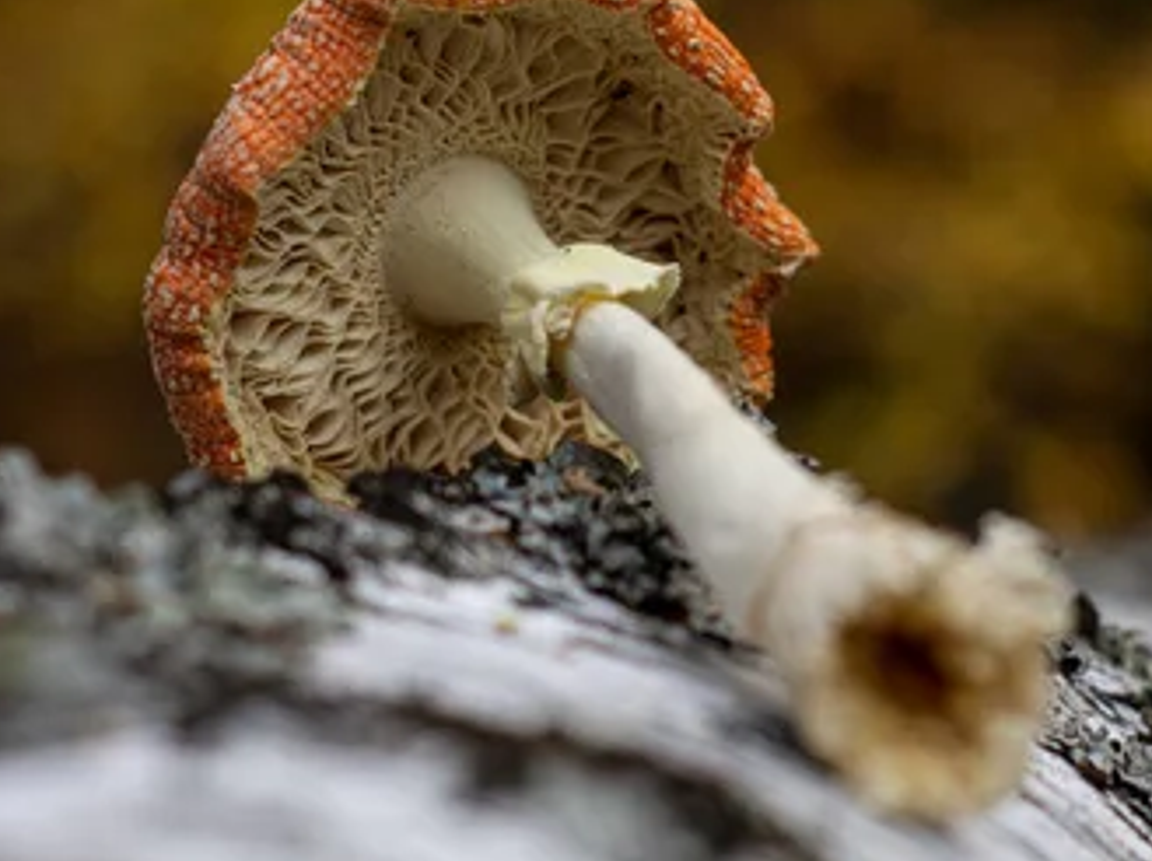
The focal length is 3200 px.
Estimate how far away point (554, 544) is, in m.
0.298
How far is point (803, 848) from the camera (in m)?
0.242
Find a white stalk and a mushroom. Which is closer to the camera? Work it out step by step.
White stalk: pixel (765, 519), depth ≈ 27.2 cm
Mushroom: pixel (540, 299), depth ≈ 32.3 cm
Compare the depths: 27.2 < 32.3
Closer: white stalk
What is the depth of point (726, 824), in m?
0.240
